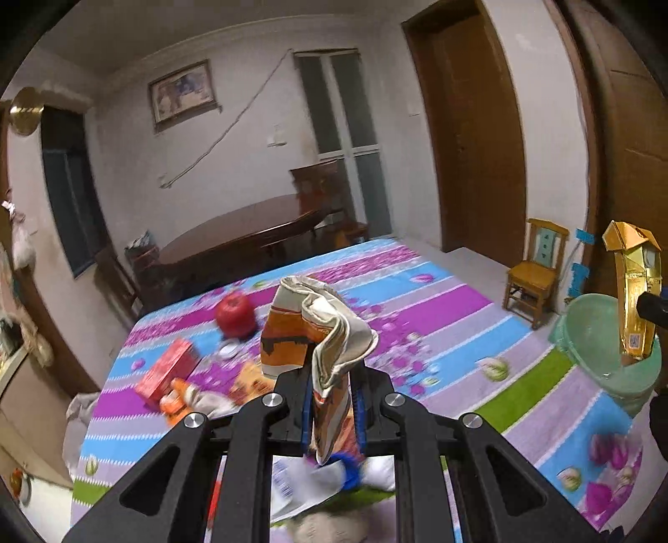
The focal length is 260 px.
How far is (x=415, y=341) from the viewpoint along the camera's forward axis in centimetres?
34.3

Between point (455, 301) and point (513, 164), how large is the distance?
4.941 feet

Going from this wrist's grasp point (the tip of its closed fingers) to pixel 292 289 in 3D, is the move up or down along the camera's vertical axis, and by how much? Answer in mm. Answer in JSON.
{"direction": "up", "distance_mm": 33}

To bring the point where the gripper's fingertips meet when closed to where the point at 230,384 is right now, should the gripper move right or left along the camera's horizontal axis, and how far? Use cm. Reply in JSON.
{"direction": "left", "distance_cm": 15.1}

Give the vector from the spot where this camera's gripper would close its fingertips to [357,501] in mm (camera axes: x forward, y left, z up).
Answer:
(41, -22, -163)

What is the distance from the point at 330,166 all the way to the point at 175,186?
4.368 feet

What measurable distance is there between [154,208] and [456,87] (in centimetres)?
264.7

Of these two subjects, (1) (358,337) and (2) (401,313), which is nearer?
(1) (358,337)

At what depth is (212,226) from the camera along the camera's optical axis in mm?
1546

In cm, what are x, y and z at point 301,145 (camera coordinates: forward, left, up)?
(195.7, 27.7, 119.2)

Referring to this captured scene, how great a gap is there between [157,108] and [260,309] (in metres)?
2.224

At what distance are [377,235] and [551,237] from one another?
1750 mm

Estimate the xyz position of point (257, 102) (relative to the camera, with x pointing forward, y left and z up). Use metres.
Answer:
(1.688, 0.638, 1.520)

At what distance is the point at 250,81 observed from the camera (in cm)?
157.7

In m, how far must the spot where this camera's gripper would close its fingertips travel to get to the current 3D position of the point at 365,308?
0.316

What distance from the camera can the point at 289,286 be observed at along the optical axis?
0.326 feet

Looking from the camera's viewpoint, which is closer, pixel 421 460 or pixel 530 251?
pixel 421 460

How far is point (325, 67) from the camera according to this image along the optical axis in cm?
171.3

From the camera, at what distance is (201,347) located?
1.391 ft

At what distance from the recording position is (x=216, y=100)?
5.122 ft

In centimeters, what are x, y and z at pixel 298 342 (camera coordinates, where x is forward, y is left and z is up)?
(10.7, 1.5, -2.5)

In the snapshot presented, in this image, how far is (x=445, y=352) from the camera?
31.1 centimetres

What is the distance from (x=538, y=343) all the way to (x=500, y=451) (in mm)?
325

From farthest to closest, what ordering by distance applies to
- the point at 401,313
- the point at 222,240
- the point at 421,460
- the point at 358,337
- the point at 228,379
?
the point at 222,240 → the point at 401,313 → the point at 228,379 → the point at 358,337 → the point at 421,460

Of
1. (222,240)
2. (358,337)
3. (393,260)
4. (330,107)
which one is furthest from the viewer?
(330,107)

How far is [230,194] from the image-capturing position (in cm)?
194.7

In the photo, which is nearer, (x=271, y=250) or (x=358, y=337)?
(x=358, y=337)
